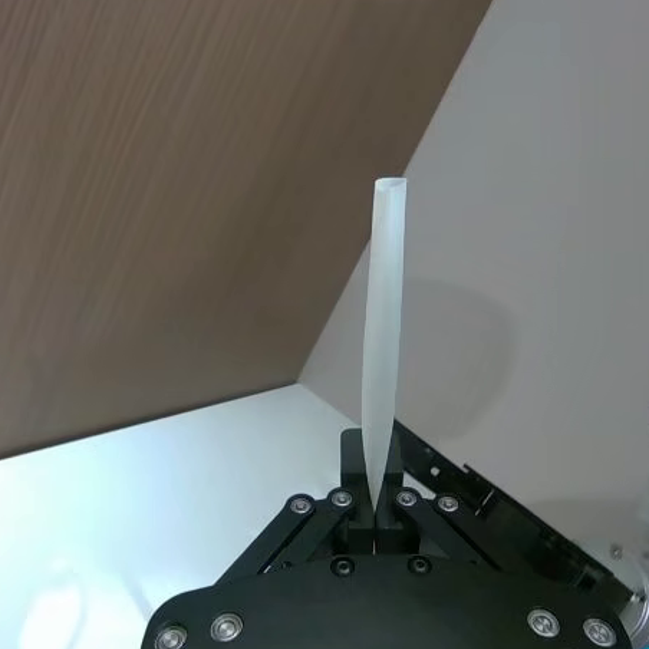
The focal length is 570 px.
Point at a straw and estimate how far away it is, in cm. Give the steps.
Location: (381, 349)
Endpoints: (372, 505), (391, 179)
Span in the image = sqrt((391 - 372)^2 + (505 - 179)^2) = 327 px
Real span: about 9.5 cm
Distance from the camera = focal length * real span / span in the image = 570 * 9.5 / 327 = 16.6 cm
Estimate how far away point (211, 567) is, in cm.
45.8
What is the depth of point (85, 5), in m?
0.314
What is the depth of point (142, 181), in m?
0.419
